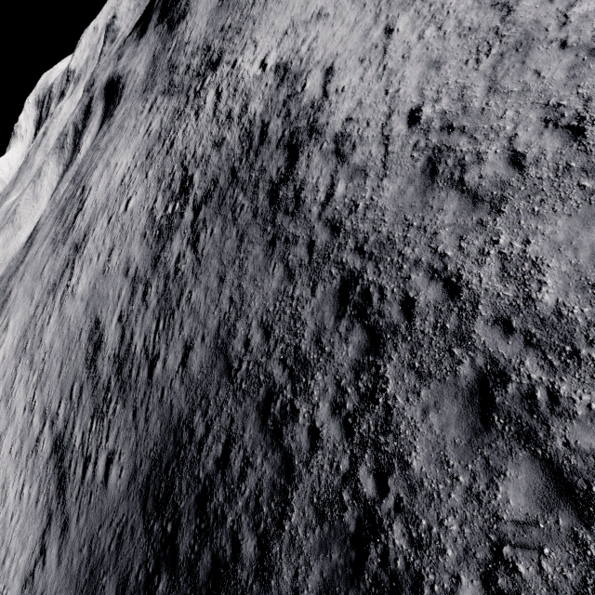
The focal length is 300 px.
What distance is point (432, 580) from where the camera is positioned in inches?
210

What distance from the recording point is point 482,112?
310 inches

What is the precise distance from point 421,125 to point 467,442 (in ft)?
28.1

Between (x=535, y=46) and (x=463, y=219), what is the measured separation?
516 centimetres

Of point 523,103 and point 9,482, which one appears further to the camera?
point 9,482

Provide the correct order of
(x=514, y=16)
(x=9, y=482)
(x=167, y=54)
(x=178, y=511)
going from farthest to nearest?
(x=167, y=54), (x=9, y=482), (x=178, y=511), (x=514, y=16)

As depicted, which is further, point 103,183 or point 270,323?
point 103,183

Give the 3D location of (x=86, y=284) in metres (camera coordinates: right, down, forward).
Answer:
(-17.45, -1.04, 24.66)

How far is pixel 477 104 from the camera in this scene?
8.05 metres

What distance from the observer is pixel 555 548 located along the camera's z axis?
4.54m

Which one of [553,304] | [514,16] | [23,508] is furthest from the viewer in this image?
[23,508]

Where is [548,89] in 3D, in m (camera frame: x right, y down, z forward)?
(5.92, -4.91, 7.04)

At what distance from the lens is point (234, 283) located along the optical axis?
40.3 ft

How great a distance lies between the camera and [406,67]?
10.4m

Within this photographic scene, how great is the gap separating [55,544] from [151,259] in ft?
55.9

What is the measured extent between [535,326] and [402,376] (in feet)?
8.91

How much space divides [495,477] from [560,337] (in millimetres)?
2728

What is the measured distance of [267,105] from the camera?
16.0m

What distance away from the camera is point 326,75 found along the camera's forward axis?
1346cm

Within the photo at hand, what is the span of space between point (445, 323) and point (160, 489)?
40.2 ft

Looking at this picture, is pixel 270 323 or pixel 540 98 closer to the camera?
pixel 540 98

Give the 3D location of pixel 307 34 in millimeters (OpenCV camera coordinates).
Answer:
(541, -14566, 16500)

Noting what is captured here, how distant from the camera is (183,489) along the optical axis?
1073 centimetres
